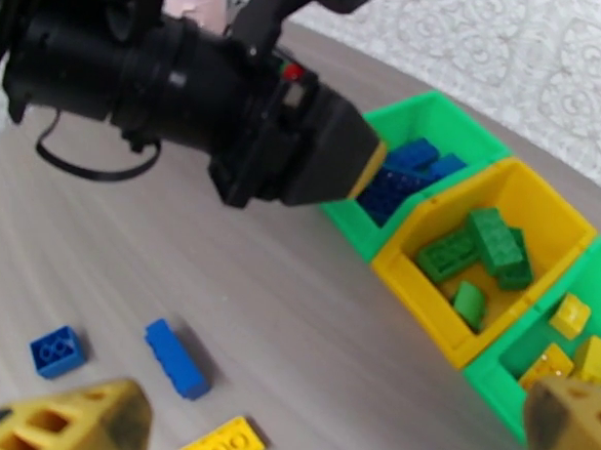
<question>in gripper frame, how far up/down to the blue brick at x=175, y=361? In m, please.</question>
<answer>down by 0.16 metres</answer>
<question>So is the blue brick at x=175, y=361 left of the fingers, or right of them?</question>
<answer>left</answer>
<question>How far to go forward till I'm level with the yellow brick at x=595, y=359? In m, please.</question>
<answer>0.15 metres</answer>
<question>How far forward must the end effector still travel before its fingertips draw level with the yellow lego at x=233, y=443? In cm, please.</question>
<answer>10 centimetres</answer>
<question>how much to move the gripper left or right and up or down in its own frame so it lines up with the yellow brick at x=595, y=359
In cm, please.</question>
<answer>right by 22 centimetres, then down by 18 centimetres</answer>
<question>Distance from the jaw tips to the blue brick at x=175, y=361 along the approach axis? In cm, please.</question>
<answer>14 centimetres</answer>
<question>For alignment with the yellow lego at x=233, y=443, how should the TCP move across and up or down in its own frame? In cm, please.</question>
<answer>left by 8 centimetres, then down by 20 centimetres</answer>
